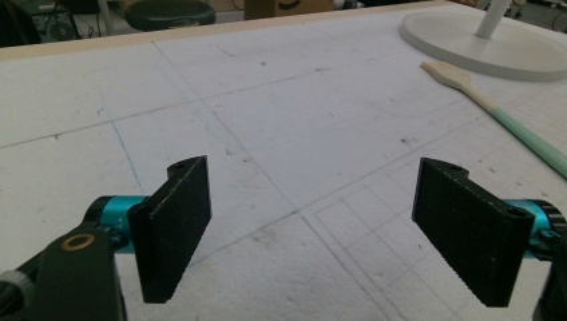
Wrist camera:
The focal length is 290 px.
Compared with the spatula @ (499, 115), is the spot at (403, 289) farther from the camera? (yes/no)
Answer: no
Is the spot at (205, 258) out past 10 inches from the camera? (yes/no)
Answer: no
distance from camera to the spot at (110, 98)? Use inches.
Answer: 9 inches
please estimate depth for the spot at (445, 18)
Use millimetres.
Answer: 437 millimetres
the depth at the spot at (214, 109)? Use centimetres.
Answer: 22 centimetres
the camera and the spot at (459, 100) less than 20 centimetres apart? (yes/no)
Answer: no
